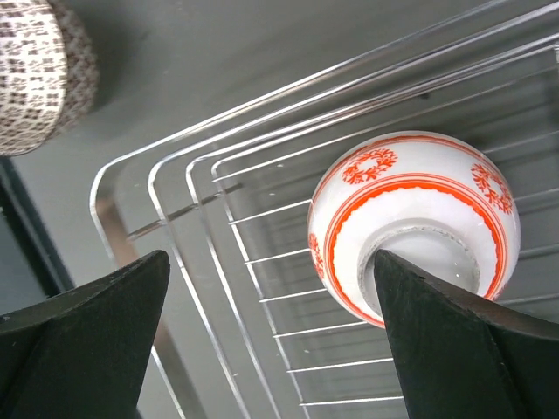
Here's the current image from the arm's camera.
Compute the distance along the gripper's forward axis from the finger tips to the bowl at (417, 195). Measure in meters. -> 0.011
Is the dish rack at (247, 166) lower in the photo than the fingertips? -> no
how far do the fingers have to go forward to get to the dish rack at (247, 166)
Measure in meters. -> 0.100
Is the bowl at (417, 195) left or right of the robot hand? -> right
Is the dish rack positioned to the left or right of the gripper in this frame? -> left
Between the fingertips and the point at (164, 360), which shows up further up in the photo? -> the fingertips
